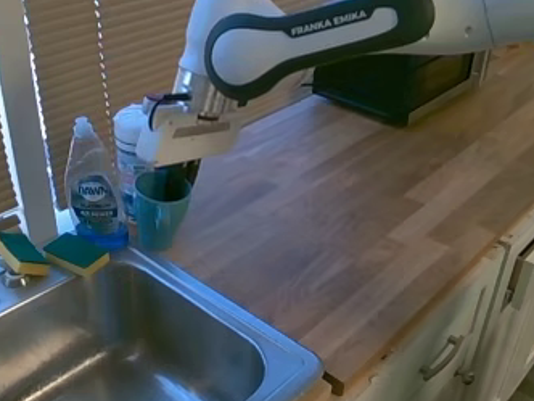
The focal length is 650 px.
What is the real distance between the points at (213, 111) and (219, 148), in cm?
10.5
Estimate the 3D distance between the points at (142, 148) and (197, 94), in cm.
10.4
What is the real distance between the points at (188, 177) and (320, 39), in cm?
32.2
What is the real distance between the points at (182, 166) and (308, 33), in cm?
29.4
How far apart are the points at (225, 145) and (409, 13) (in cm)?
37.6
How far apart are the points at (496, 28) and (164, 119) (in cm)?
39.9
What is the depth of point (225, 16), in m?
0.829
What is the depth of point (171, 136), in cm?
85.8
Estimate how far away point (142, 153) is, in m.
0.858
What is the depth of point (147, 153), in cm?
85.3
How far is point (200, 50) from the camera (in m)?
0.852
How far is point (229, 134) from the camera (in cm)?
97.6
